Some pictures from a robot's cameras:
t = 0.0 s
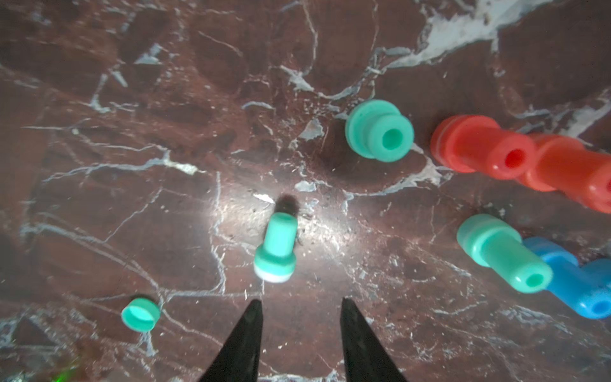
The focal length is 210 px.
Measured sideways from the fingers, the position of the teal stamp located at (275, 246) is 1.6 centimetres left.
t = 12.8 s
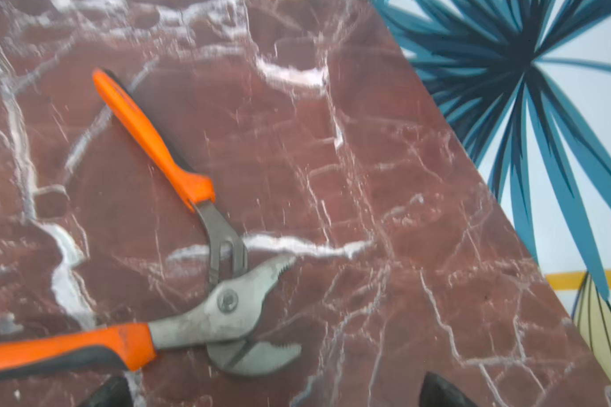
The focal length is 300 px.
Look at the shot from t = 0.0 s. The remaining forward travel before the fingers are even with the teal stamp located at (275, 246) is 3.7 centimetres.
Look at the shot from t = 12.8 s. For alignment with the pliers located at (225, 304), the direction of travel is left.
